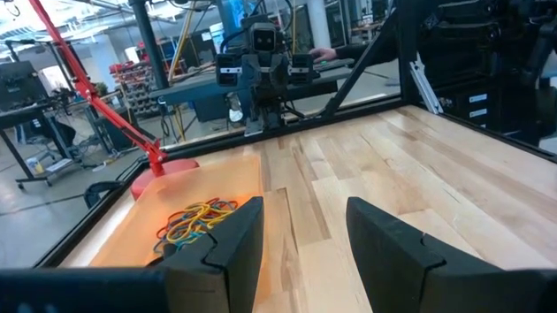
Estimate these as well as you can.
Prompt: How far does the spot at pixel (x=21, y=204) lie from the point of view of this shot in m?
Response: 2.51 m

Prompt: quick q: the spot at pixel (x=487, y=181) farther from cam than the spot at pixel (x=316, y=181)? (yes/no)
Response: no

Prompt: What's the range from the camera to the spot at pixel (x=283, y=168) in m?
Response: 0.43 m

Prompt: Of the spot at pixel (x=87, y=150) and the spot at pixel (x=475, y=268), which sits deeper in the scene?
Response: the spot at pixel (x=87, y=150)

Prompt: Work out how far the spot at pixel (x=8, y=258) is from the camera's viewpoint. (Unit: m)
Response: 1.83 m

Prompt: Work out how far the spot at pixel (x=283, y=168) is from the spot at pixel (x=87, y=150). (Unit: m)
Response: 3.77 m

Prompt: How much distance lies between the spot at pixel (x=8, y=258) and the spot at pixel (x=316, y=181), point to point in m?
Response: 2.38 m

